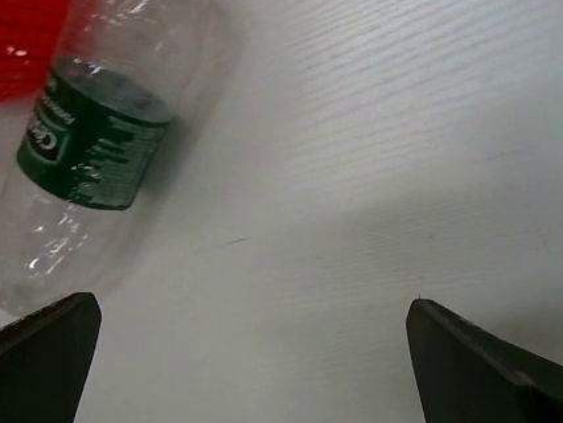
Could you estimate how far the point at (x=169, y=278) is from the camera?
a) 31.0 cm b) 62.9 cm c) 15.3 cm
-> a) 31.0 cm
What's the distance from my viewpoint to the point at (x=60, y=270)?
a) 46.8 cm b) 29.7 cm
-> b) 29.7 cm
what is distance of the point at (x=168, y=397) to the camera
a) 32.3 cm b) 69.5 cm c) 149.2 cm
-> a) 32.3 cm
Is the point at (x=288, y=304) nearer the camera than the point at (x=443, y=346), or is it the reverse?
a) the point at (x=288, y=304) b) the point at (x=443, y=346)
-> b) the point at (x=443, y=346)
